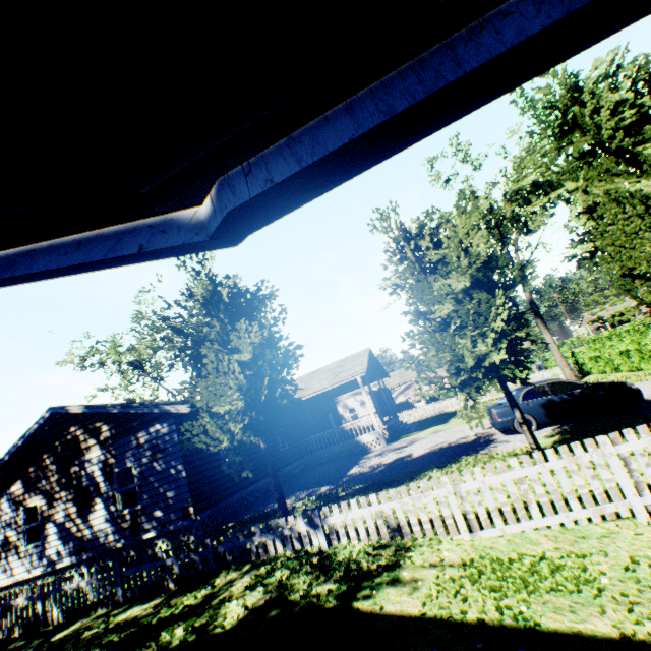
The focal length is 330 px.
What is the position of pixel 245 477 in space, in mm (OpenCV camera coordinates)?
(-3457, 6584, 14094)

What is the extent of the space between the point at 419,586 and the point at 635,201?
26.9 feet

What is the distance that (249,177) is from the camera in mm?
1033

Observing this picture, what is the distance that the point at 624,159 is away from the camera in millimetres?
7672

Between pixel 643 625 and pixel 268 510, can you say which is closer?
pixel 643 625

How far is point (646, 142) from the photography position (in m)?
7.36

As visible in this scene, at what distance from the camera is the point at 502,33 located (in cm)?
85

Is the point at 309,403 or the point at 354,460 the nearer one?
the point at 354,460

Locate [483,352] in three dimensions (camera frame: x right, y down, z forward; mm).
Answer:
(3517, 599, 7238)

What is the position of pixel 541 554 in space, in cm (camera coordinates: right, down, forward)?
(332, 352, 499)

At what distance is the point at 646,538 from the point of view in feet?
15.8

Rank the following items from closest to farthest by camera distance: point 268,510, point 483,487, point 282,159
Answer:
point 282,159
point 483,487
point 268,510

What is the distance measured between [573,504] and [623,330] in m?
60.4

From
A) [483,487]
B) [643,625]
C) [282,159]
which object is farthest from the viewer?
[483,487]

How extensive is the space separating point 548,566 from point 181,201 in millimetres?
6605

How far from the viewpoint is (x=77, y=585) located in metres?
8.21

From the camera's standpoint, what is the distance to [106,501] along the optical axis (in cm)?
1206

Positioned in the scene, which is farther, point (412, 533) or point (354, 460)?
point (354, 460)

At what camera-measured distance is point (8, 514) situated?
1348cm

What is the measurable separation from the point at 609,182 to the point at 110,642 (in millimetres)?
13499

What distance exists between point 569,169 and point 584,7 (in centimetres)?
979

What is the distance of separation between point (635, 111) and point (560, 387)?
8.54 metres

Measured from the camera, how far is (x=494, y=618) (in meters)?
3.94
